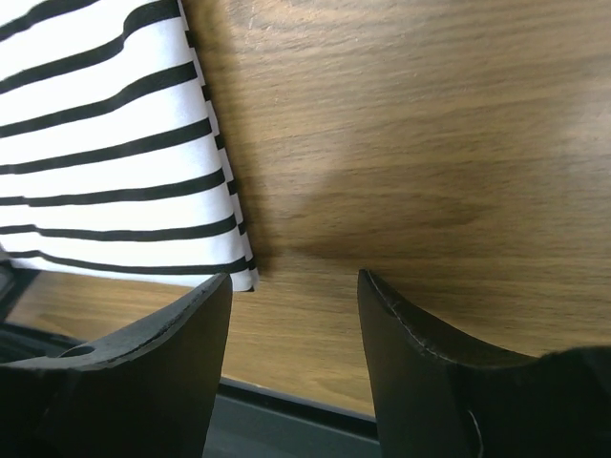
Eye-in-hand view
what's the side-to-side gap from the fingers to the striped cloth at (143, 118)
(in millimetres) Use a full sentence. The horizontal offset in the image from the tool tip to the striped cloth at (143, 118) is 54 mm to the left.
How far forward, along the gripper's axis, is the striped cloth at (143, 118) from the tips of the jaws (millimetres)? Use a full sentence. Along the tool axis, the striped cloth at (143, 118) sits beyond the tool tip by 38 mm.
